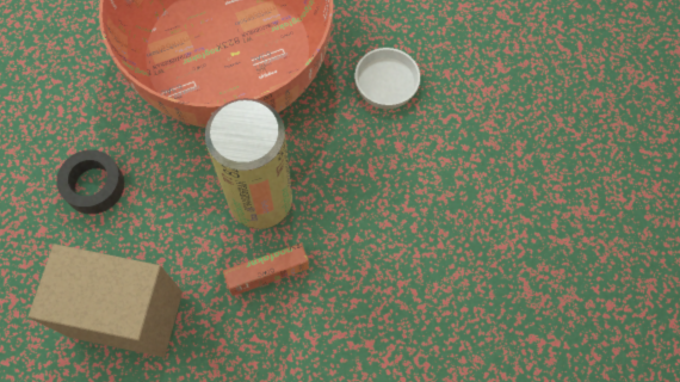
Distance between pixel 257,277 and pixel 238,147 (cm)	12.5
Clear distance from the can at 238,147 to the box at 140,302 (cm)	7.2
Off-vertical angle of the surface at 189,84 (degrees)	90
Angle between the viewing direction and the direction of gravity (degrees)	21
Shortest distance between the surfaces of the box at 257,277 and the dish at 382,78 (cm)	14.3
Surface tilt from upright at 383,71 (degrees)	90
